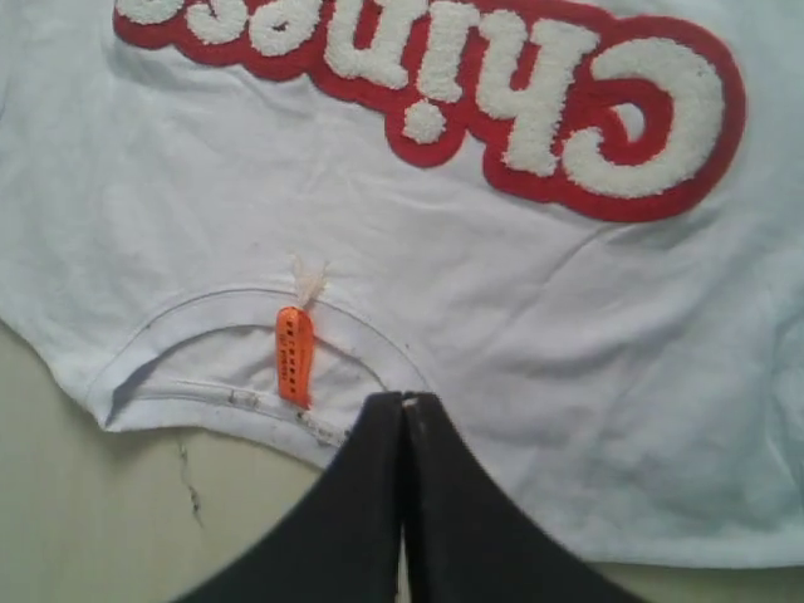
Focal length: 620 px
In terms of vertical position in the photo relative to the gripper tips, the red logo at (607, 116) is further up.
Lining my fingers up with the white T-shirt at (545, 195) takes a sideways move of 6 cm to the right.
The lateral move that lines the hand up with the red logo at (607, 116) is 9 cm to the right.
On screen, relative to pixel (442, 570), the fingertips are higher.
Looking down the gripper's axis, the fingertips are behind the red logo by 17 cm.
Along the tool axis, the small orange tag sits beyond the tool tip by 17 cm.
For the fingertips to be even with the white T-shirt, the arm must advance 17 cm.
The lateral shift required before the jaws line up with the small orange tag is 5 cm to the left.
